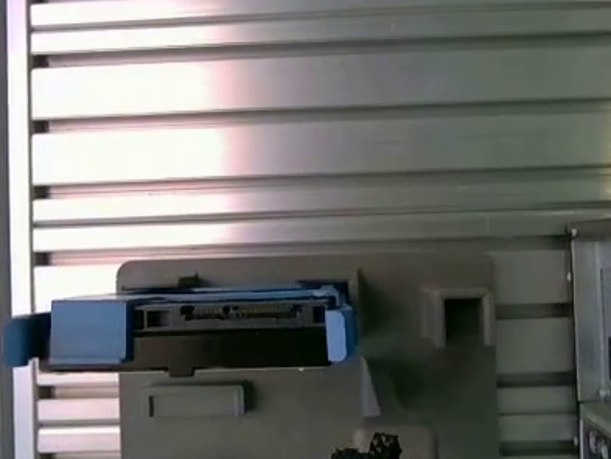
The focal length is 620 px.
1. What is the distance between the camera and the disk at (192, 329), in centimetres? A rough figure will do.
I'd say 21 centimetres.
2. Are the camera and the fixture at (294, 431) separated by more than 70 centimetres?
no
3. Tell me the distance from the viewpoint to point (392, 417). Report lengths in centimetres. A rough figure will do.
35 centimetres from the camera.
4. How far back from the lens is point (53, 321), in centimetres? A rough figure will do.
Maybe 21 centimetres.
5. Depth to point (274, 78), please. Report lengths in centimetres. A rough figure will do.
About 37 centimetres.
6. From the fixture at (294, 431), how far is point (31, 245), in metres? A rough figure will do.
Estimated: 0.19 metres.
